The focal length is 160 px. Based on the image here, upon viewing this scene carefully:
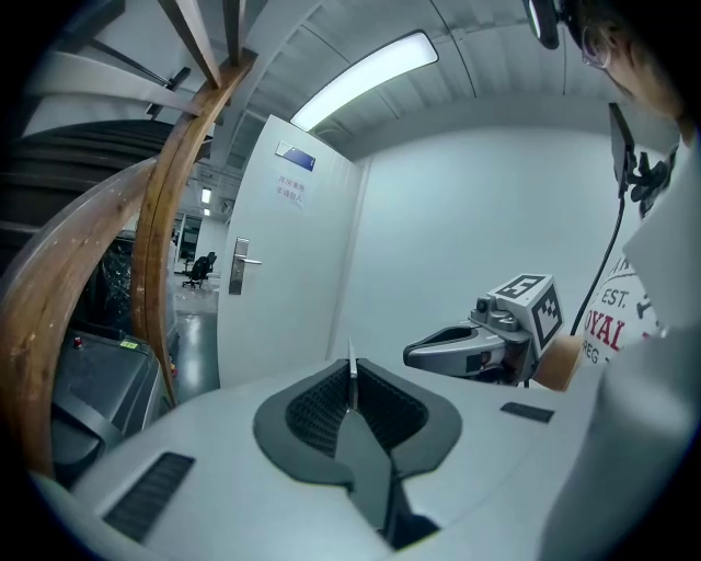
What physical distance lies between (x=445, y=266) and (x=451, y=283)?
0.104 meters

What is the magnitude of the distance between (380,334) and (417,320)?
11.61 inches

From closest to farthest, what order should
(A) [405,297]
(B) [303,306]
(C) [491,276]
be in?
(C) [491,276], (A) [405,297], (B) [303,306]

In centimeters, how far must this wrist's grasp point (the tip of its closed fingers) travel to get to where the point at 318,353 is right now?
144.9

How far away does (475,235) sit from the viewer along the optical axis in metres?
0.783

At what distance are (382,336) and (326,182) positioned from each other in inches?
48.71

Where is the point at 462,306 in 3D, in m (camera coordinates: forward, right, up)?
(0.809, 0.615, -0.144)

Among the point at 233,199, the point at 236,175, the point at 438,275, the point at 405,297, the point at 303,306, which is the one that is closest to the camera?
the point at 438,275

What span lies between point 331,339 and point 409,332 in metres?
0.739

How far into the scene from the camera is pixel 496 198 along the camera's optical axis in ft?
2.285

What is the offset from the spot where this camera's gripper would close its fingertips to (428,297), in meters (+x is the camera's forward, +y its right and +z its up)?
(0.833, 0.459, -0.051)

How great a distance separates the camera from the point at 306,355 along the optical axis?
130.9cm

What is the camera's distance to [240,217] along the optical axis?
2.764 ft

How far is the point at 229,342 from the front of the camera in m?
0.891

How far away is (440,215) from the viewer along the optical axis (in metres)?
0.919

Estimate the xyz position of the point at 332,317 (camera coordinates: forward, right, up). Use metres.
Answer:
(1.431, -0.167, -0.326)

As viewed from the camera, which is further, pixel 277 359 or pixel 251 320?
pixel 277 359

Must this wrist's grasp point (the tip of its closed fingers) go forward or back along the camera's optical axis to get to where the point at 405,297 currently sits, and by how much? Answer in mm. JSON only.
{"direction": "forward", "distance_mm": 932}

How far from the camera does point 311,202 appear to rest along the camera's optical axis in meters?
1.128

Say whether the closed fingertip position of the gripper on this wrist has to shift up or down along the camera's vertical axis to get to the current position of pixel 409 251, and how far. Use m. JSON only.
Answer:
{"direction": "up", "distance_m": 0.244}

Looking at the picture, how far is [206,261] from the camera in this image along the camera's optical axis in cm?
433.9

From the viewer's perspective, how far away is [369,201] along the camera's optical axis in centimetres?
130.1

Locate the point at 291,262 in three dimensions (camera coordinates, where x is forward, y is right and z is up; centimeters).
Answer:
(111.2, -41.4, 12.5)

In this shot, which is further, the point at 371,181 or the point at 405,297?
the point at 371,181

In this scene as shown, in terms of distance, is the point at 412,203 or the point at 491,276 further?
the point at 412,203

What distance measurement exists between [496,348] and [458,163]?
1.222 m

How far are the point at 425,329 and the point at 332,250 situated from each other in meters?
0.895
